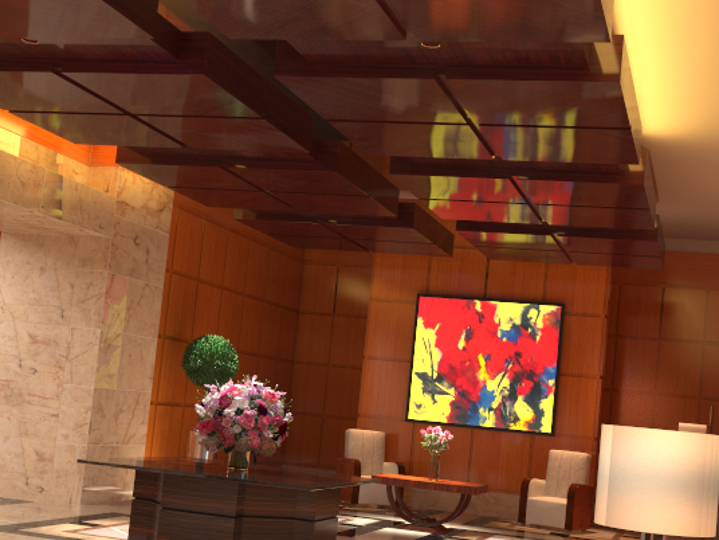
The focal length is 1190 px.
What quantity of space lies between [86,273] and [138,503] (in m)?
4.76

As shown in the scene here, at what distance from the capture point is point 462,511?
13066 mm

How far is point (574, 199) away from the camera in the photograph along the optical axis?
10629mm

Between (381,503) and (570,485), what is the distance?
2425mm

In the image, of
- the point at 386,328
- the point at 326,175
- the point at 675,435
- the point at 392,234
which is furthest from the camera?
the point at 386,328

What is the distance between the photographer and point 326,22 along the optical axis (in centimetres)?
642

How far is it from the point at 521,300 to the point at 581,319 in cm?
84

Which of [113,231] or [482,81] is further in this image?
[113,231]

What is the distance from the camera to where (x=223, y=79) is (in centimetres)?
803

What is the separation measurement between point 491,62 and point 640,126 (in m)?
2.15

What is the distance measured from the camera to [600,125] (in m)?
7.99

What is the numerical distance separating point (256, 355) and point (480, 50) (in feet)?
36.0

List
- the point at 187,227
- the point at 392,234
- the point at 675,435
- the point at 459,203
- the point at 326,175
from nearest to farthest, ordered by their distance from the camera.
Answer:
the point at 675,435
the point at 326,175
the point at 459,203
the point at 392,234
the point at 187,227

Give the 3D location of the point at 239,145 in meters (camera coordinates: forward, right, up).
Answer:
(9.79, -0.98, 1.02)

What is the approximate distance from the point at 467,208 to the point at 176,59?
4.53 meters

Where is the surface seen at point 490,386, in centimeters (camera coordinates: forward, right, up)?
(1569, 173, -154)

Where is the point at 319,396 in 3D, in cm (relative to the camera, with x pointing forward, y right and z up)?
(1868, -62, -200)

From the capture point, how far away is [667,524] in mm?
3167

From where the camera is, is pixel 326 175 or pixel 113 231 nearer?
pixel 326 175

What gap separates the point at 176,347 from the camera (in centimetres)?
1471

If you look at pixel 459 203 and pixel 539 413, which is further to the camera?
pixel 539 413

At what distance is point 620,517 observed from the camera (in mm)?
3221

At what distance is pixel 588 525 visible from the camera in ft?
47.7
